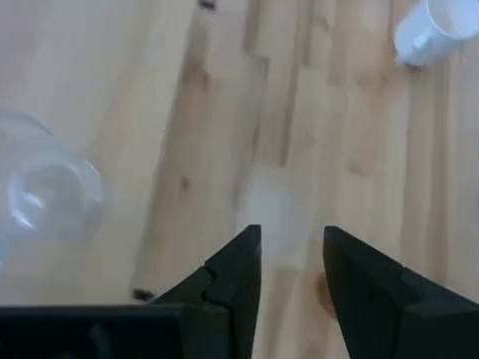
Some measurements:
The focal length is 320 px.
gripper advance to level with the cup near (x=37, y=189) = 13 centimeters
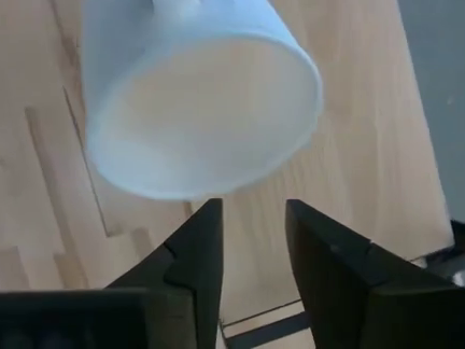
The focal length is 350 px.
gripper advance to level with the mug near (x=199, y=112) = 5 centimeters
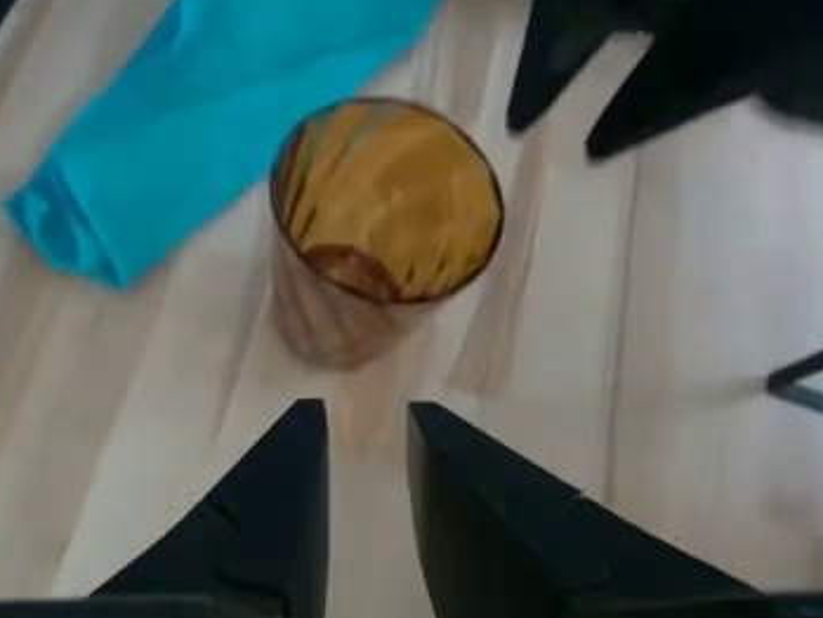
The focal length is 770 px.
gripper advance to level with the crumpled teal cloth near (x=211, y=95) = 33 centimeters
